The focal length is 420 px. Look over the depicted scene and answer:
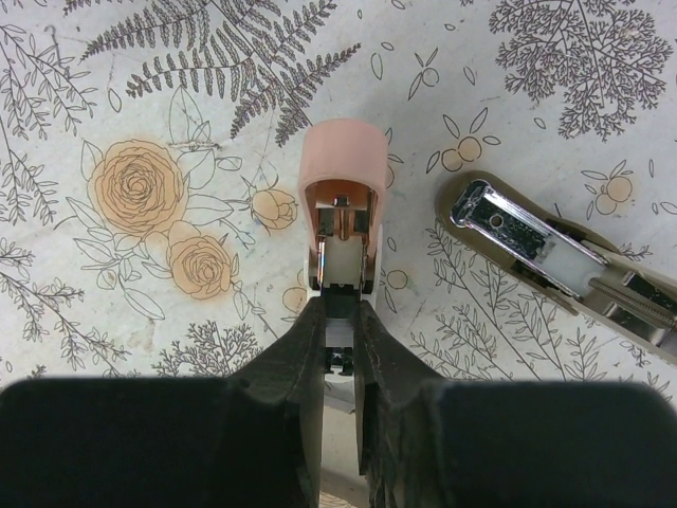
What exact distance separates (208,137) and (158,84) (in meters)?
0.029

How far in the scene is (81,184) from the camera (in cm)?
17.0

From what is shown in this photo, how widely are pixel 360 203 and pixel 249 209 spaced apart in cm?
6.3

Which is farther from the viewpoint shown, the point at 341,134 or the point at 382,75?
the point at 382,75

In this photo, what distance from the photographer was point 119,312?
0.580ft

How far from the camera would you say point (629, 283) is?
0.445ft

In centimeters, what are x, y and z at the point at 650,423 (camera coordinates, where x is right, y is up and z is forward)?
(2.3, -1.3, 3.1)

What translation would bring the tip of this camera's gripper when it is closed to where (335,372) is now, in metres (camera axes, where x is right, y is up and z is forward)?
(-0.002, -0.026, 0.014)

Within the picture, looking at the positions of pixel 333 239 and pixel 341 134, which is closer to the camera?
pixel 341 134

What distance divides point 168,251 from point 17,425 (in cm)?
14.9

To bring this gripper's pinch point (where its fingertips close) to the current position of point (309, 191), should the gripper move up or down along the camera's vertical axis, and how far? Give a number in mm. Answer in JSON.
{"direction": "up", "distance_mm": 36}

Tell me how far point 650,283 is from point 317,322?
4.24 inches

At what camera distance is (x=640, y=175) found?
6.29 inches

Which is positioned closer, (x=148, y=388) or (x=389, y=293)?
(x=148, y=388)

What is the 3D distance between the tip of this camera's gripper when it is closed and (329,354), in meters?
0.021

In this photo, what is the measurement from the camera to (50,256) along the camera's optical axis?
0.175 m

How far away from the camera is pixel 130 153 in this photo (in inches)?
6.59

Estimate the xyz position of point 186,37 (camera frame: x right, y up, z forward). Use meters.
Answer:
(-0.061, 0.087, 0.160)

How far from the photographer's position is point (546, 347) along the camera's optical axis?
171 millimetres

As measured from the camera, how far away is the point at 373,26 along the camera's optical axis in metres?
0.157

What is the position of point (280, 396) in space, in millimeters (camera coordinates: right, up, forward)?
(-10, -22, 66)

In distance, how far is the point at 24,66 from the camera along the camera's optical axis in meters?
0.165

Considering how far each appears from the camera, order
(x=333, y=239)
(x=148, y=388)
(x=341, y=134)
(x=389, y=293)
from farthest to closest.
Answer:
(x=389, y=293)
(x=333, y=239)
(x=341, y=134)
(x=148, y=388)

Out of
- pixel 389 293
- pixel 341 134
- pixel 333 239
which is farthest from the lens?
pixel 389 293

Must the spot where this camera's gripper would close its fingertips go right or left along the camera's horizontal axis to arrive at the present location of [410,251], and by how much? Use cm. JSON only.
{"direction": "right", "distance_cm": 2.8}

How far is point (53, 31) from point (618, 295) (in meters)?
0.232

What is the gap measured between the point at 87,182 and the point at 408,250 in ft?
0.444
